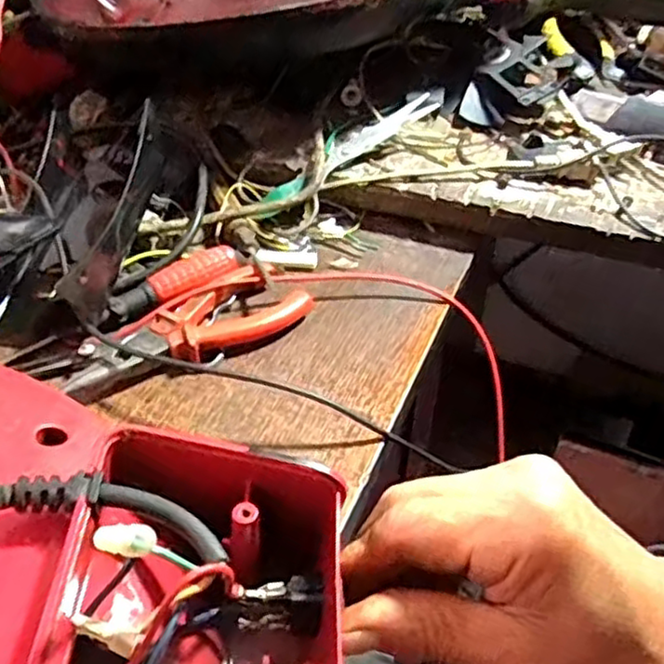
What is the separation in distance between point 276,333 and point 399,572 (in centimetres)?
19.1

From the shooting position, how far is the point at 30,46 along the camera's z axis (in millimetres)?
541

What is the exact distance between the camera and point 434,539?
8.75 inches

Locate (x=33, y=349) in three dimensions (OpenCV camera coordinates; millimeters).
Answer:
(-166, 10, 389)

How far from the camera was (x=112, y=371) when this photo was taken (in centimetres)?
36.2

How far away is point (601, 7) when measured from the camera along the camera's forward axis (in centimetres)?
57.8

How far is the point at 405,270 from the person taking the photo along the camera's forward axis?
1.506 feet

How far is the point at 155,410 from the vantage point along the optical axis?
1.190 feet

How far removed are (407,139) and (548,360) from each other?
32.34 inches

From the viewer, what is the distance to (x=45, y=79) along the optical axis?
1.785ft

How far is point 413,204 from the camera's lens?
0.476m

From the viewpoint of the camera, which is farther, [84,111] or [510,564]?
[84,111]

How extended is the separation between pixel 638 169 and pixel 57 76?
1.428 feet

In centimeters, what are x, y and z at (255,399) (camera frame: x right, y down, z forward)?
(-4.0, 3.5, 36.8)

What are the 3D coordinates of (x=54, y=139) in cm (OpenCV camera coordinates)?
(-17.9, -12.4, 45.2)

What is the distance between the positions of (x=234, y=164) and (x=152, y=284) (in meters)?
0.143

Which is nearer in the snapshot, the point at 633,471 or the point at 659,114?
the point at 659,114

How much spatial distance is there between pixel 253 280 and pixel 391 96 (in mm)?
280

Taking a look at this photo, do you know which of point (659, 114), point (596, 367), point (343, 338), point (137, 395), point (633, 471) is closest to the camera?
point (137, 395)

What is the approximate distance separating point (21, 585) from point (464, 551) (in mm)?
138

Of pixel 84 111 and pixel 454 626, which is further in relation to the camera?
pixel 84 111

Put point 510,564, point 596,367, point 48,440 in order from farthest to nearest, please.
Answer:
point 596,367, point 48,440, point 510,564

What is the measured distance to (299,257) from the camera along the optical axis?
456 mm
